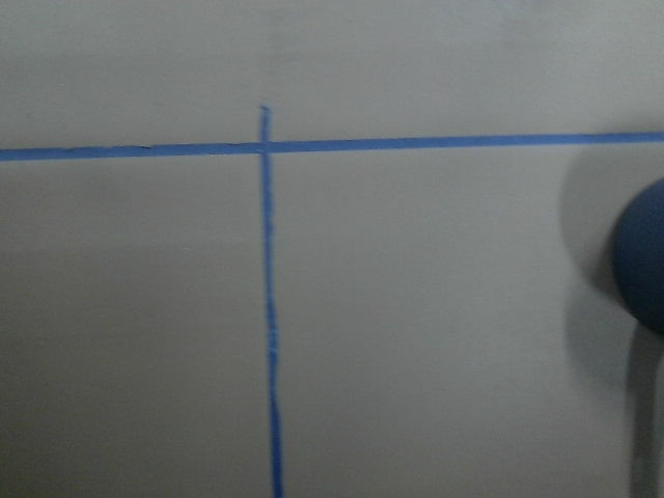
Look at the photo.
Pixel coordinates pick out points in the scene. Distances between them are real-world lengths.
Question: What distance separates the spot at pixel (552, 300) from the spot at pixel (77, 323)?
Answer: 43.5 cm

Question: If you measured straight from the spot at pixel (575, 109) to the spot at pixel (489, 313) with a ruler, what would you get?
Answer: 20.6 cm

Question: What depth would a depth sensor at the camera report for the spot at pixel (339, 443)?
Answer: 44.8 cm

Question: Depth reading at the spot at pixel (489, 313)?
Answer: 45.1 cm

